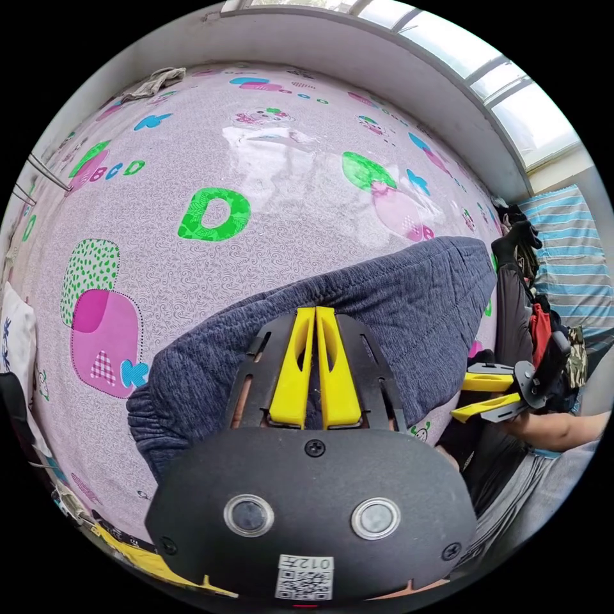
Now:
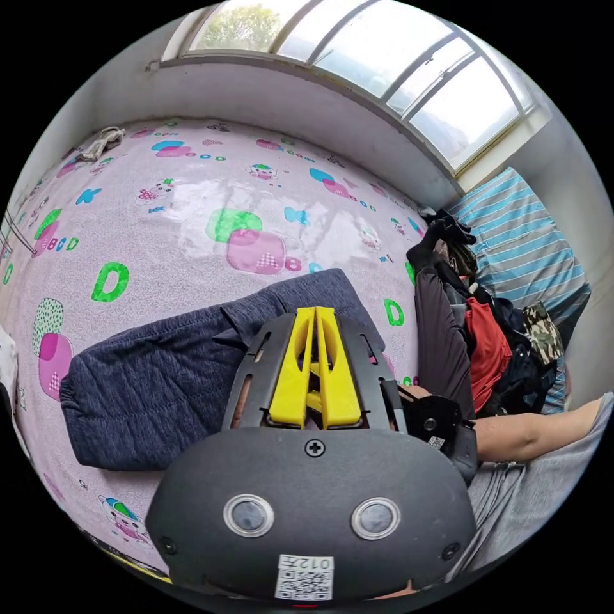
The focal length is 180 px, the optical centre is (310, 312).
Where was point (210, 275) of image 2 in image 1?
[363, 228]
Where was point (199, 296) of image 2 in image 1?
[356, 251]
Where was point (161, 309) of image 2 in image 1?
[311, 260]
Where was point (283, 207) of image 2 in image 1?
[405, 169]
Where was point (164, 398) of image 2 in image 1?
hidden
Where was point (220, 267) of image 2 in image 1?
[371, 221]
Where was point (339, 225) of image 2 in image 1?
[448, 201]
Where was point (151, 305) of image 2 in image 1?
[294, 252]
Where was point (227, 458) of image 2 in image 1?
on the gripper
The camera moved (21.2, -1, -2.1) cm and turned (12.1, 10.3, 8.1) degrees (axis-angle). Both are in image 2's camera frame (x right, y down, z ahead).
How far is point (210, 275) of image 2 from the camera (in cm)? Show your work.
Match in image 1: (363, 228)
Lens distortion: too large to triangulate
Depth by eye ≈ 31.4 cm
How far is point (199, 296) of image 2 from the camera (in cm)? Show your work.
Match in image 1: (356, 251)
Lens distortion: too large to triangulate
Depth by eye ≈ 29.0 cm
